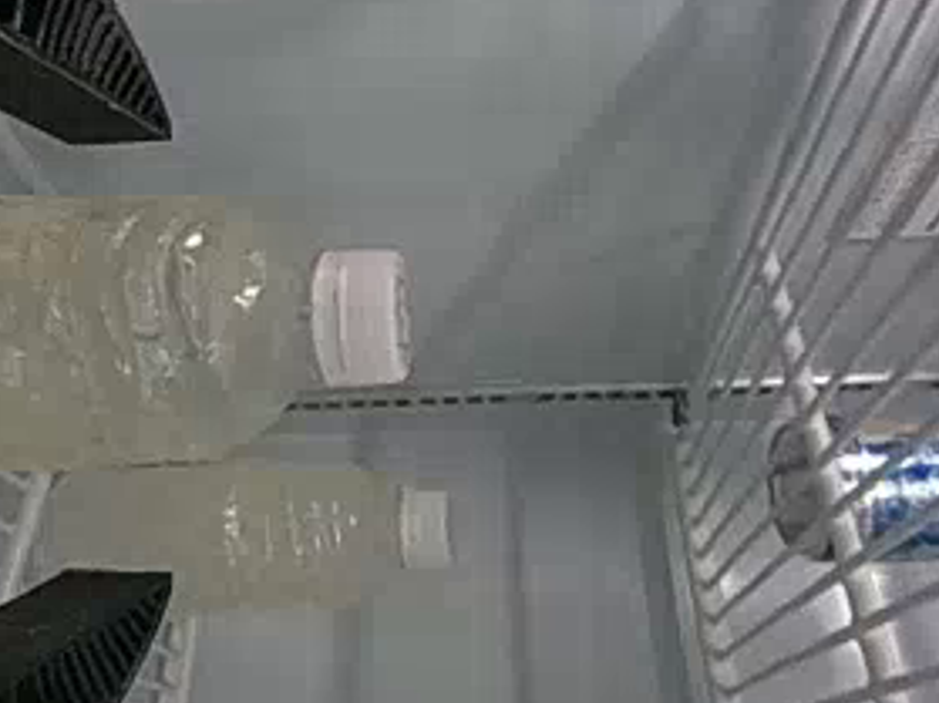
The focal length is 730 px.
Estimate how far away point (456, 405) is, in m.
0.447
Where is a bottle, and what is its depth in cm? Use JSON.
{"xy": [72, 331], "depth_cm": 14.3}
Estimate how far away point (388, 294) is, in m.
0.156
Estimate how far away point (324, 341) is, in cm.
15.6
